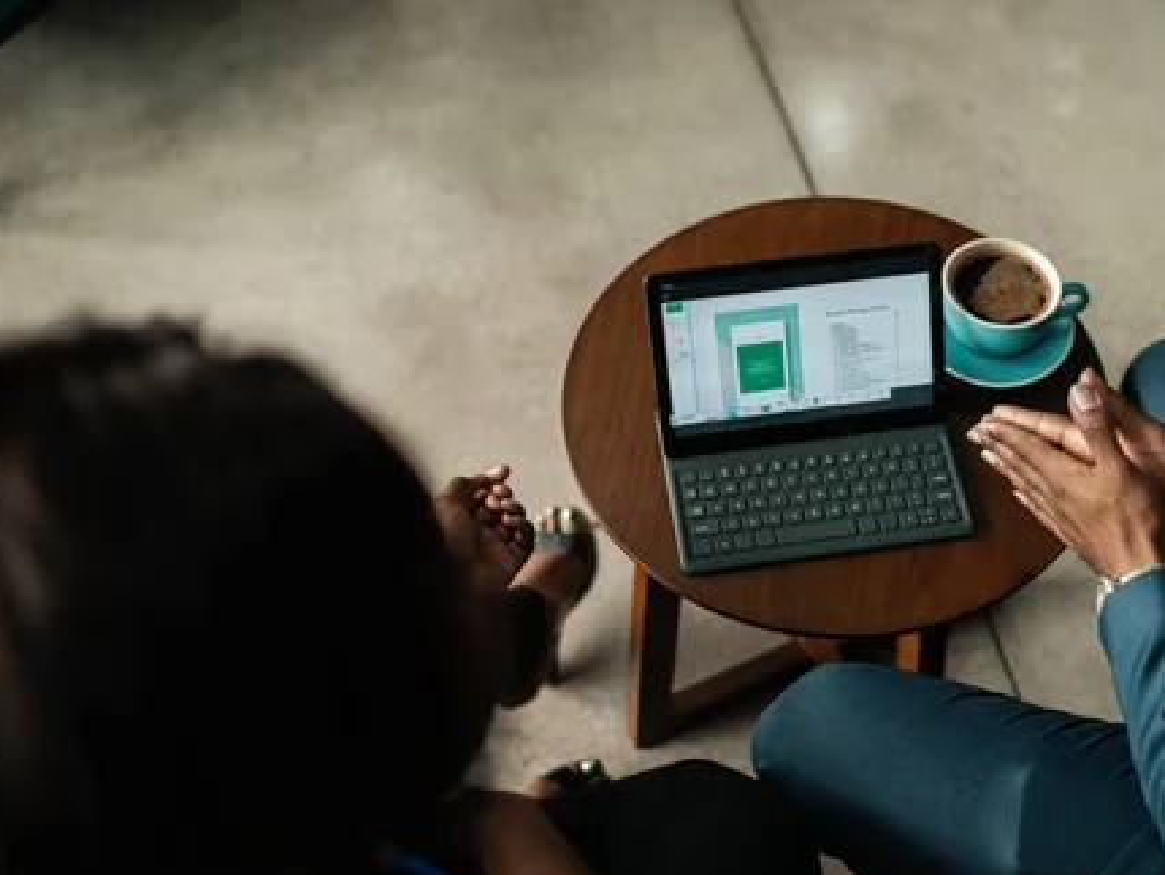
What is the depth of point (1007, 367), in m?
1.324
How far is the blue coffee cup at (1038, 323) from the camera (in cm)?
131.4
